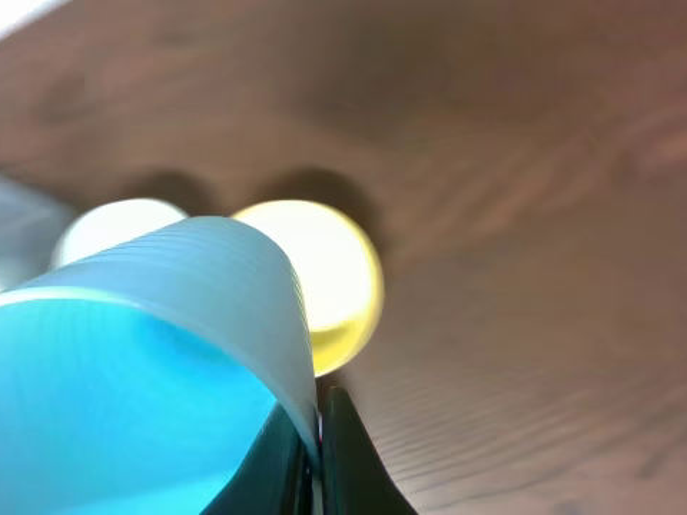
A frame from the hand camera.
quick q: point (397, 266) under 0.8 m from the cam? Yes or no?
Yes.

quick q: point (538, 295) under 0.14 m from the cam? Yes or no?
No.

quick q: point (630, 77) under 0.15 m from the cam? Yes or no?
No.

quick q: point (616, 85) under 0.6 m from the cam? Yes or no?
Yes.

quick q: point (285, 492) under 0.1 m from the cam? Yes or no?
Yes.

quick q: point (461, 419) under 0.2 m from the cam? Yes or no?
No.

